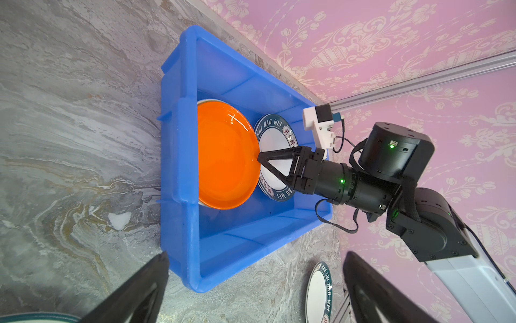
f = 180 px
1. Looking at this image, if the gripper moves 0.1 m forward, will the fingertips stop short of the orange plate near (x=228, y=141)? True or false?
True.
2. Based on this photo, does the end effector appear left of the orange plate near (x=228, y=141)? True or false?
False.
3. If the robot picked up the blue plastic bin near (x=210, y=76), which way would it have to carry it in the image to reach the orange plate near (x=228, y=141), down or up?
Down.
4. which way do i move the gripper sideways to get away from the blue plastic bin near (x=210, y=76)?
Right.
